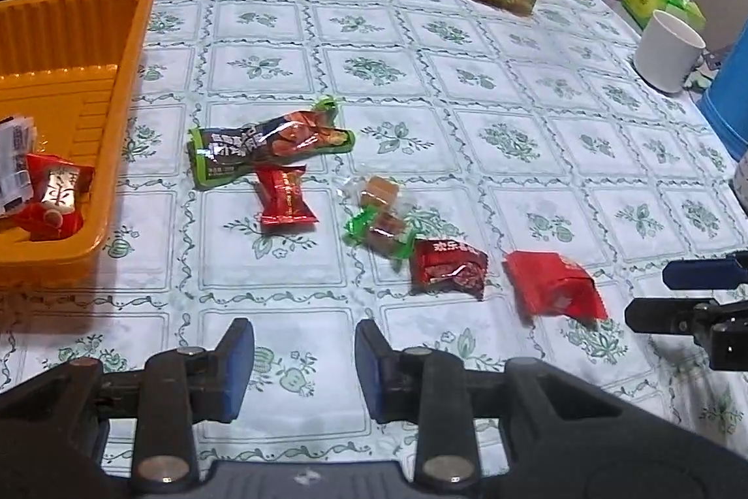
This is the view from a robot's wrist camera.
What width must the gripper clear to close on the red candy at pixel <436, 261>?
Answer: 27 millimeters
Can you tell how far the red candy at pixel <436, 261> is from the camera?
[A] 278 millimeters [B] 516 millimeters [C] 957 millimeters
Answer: A
